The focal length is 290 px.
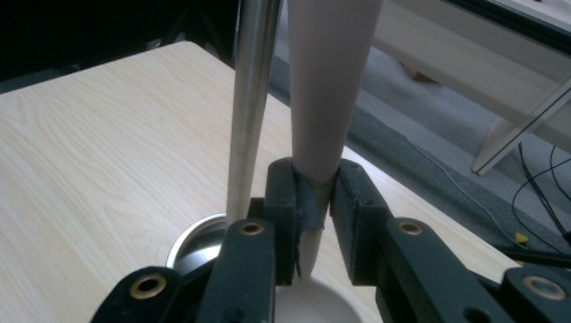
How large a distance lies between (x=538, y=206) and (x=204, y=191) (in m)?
1.849

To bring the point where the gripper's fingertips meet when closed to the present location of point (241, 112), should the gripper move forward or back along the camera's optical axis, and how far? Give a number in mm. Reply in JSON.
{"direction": "forward", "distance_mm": 49}

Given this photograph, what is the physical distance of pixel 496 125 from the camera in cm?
174.7

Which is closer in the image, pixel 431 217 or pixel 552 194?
pixel 431 217

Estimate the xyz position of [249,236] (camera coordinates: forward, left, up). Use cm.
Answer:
(6.7, 0.8, -1.7)

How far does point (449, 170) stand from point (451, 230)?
128.2 cm

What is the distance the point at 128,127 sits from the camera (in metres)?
0.460

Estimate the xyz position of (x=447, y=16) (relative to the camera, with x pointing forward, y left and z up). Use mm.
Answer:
(1301, -729, 648)

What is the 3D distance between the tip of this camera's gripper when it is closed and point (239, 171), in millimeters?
96

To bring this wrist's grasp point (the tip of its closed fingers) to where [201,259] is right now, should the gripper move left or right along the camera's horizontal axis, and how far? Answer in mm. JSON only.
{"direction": "left", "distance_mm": 108}

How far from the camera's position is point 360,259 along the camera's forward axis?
0.078 m

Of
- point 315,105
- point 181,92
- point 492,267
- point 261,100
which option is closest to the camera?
point 315,105

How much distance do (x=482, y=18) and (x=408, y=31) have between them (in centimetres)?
30.8

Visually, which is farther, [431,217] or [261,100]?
[431,217]

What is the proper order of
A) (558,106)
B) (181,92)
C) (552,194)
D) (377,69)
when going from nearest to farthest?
1. (181,92)
2. (558,106)
3. (552,194)
4. (377,69)

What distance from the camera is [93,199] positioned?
1.219 ft

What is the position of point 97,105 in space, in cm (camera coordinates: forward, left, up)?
(47.5, 30.6, 9.1)

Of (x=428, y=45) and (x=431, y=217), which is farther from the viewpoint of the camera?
(x=428, y=45)

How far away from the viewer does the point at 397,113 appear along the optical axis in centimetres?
181.8

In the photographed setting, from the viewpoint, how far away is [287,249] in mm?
77

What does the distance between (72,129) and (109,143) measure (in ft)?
0.200

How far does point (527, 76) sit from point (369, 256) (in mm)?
1608

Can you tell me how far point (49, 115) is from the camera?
443 millimetres

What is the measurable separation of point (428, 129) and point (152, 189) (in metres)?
1.747

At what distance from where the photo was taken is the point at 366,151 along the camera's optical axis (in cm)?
154.7

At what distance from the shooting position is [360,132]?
64.24 inches

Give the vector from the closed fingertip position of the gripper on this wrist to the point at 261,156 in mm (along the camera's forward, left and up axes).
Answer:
(367, 47, 14)
